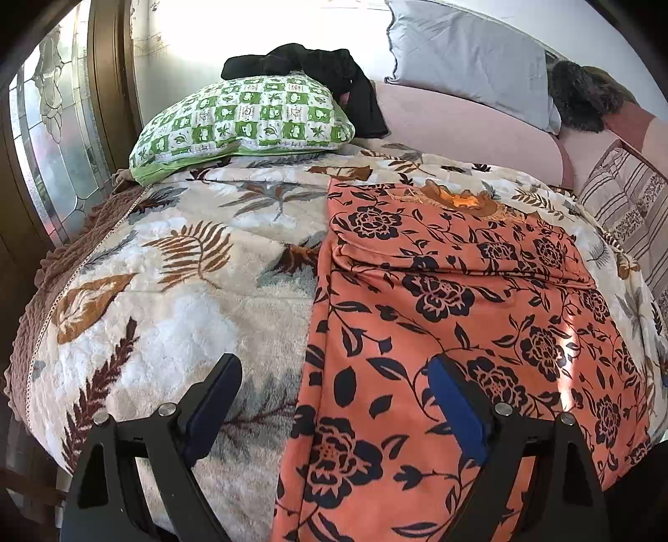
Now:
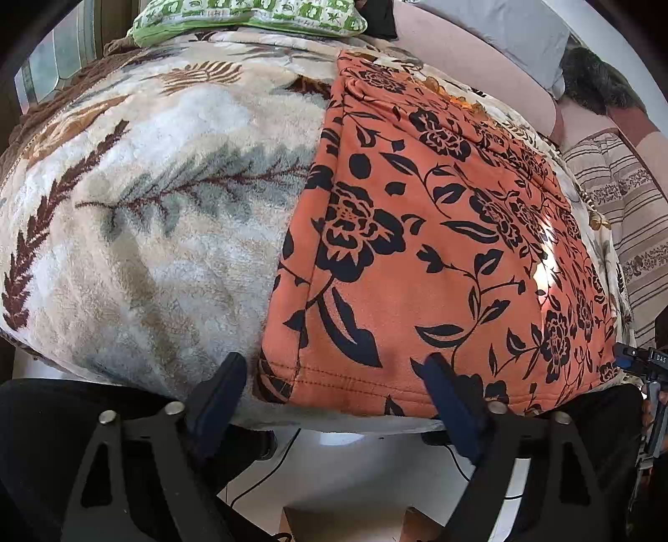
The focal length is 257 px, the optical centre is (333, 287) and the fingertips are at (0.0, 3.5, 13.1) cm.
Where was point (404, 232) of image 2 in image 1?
[382, 459]
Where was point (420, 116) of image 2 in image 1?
[414, 278]
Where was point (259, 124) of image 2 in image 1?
[248, 347]
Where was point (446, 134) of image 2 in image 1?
[444, 291]
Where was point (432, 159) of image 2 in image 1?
[422, 354]
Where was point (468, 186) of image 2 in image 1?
[466, 364]
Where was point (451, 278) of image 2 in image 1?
[430, 486]
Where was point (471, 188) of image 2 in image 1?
[470, 365]
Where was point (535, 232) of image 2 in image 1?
[549, 366]
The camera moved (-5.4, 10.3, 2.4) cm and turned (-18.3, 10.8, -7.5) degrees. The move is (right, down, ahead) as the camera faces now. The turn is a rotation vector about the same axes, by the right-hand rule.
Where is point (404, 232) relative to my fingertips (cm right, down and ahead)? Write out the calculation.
In image 1: (382, 459)
Lens distortion: too large to triangulate
Depth ≈ 15.5 cm
Right of the camera ≈ 4.5 cm
Down from the camera ≈ -3.5 cm
Offset = (right, down, depth) − fingertips = (4.5, -3.5, 15.5) − (0.0, 3.5, 13.1) = (4.5, -7.0, 2.4) cm
Is that point where the fingertips would close? no
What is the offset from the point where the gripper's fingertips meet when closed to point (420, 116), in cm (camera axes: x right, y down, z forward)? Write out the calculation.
In image 1: (414, 278)
Lens distortion: too large to triangulate
Depth ≈ 21.8 cm
Right of the camera ≈ 9.3 cm
Down from the camera ≈ -18.2 cm
Offset = (right, down, depth) − fingertips = (9.3, -18.2, 21.8) − (0.0, 3.5, 13.1) = (9.3, -21.7, 8.7) cm
Is that point where the fingertips would close? no
